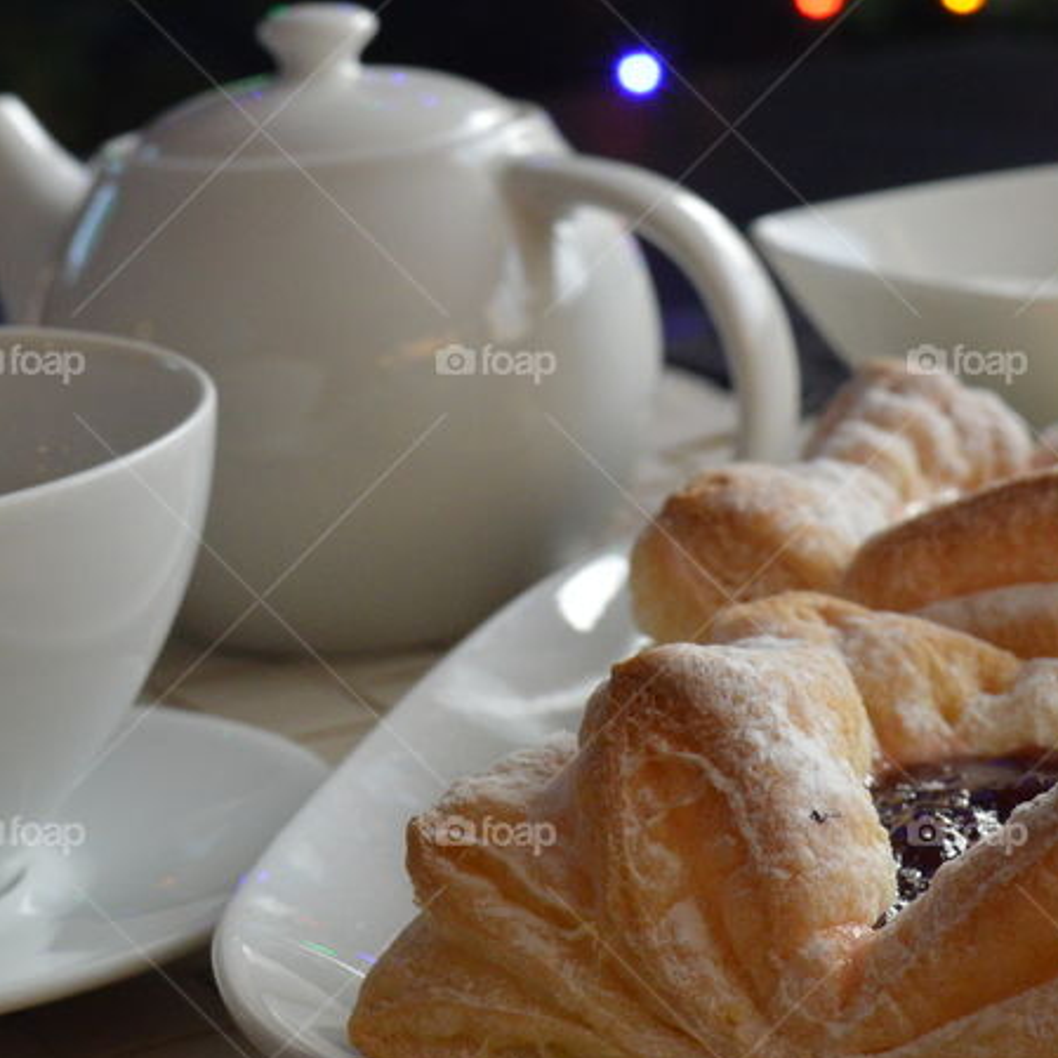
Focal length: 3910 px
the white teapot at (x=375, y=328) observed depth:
0.671 metres.
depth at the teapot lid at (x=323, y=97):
0.689 metres.
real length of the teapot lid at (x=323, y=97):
0.063 metres.
